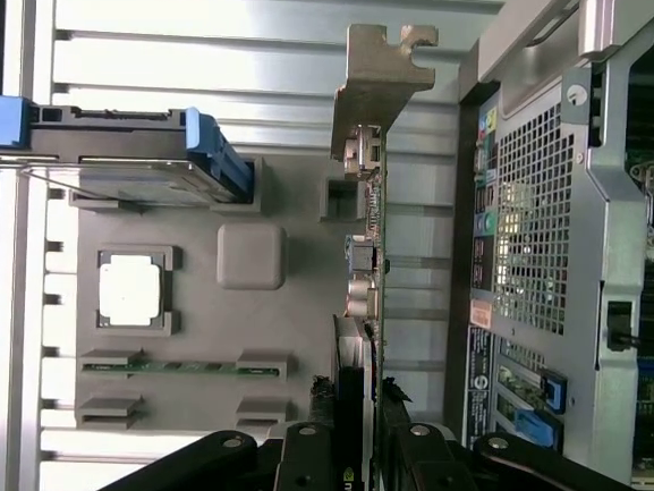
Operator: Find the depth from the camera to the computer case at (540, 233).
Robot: 0.228 m.
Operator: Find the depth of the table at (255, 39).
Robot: 0.344 m.
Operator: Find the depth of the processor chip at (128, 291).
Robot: 0.317 m.
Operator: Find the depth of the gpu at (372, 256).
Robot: 0.152 m.
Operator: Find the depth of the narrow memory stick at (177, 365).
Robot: 0.319 m.
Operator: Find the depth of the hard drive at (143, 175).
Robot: 0.207 m.
